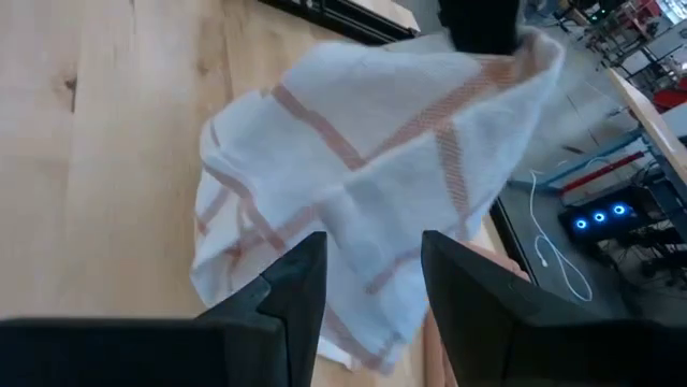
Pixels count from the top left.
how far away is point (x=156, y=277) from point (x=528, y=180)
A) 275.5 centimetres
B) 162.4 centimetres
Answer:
A
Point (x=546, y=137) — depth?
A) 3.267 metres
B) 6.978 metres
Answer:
A
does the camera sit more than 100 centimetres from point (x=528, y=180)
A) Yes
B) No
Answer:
A
